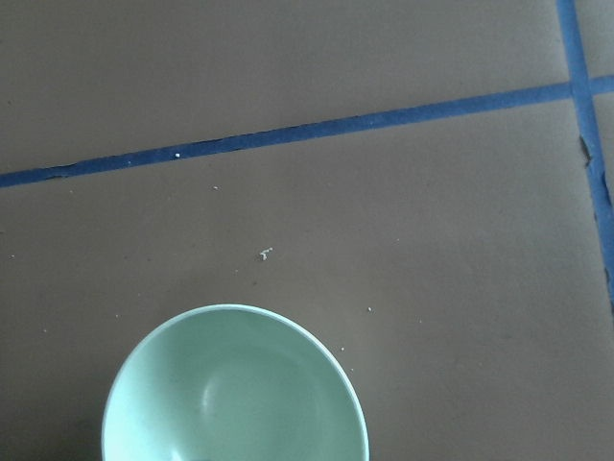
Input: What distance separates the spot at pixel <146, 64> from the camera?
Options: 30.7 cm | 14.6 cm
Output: 30.7 cm
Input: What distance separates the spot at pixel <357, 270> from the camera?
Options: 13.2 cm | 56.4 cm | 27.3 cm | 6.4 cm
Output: 27.3 cm
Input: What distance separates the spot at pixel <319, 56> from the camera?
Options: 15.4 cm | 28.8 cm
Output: 28.8 cm
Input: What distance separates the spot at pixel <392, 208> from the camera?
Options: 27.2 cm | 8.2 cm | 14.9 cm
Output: 27.2 cm
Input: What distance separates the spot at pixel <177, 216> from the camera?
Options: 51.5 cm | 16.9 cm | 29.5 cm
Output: 29.5 cm
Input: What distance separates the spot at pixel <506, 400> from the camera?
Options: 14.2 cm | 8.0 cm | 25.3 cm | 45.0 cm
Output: 25.3 cm
